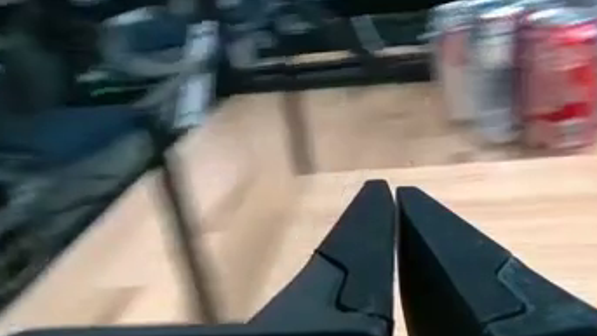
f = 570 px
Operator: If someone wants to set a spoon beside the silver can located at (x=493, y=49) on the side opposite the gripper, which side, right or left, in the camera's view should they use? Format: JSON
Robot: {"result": "right"}
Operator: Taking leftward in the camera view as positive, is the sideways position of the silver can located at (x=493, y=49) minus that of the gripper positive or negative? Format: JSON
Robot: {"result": "negative"}
